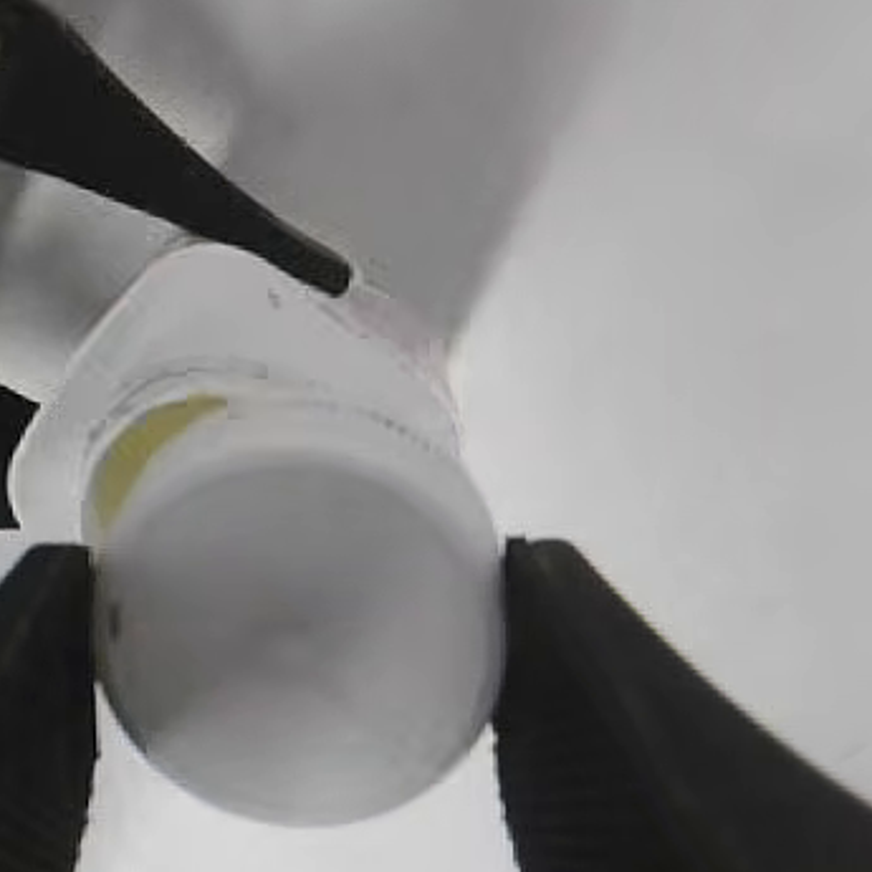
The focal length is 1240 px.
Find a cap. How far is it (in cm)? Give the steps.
Location: (296, 628)
Edges: (299, 403), (299, 822)
Size in the image = 822 − 403 = 419 px
Actual size ≈ 4.1 cm
Depth = focal length × actual size ÷ size in the image = 1240 × 4.1 ÷ 419 = 12.1 cm
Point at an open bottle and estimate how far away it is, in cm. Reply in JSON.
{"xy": [259, 357], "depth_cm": 17.3}
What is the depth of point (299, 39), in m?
0.27
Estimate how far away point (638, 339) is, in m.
0.27
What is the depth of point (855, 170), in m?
0.26
